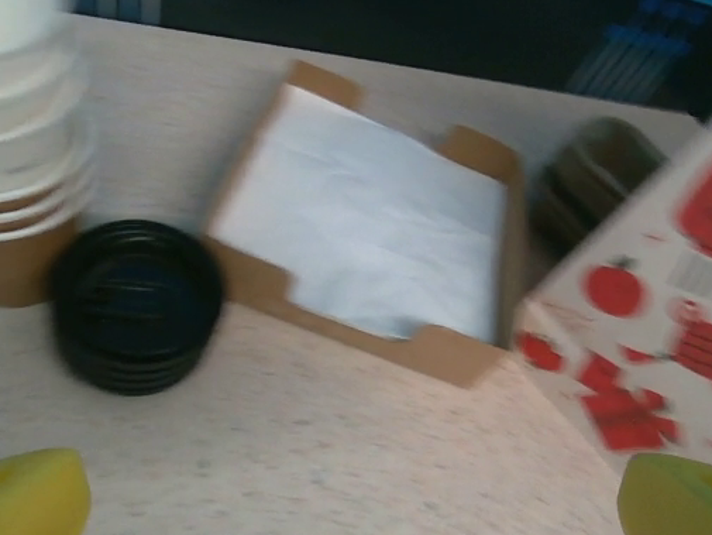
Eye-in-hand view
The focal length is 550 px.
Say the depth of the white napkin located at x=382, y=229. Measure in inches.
about 15.7 in

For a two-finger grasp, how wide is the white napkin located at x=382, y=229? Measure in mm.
about 204 mm

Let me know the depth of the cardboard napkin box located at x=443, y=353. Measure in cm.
about 35.4 cm

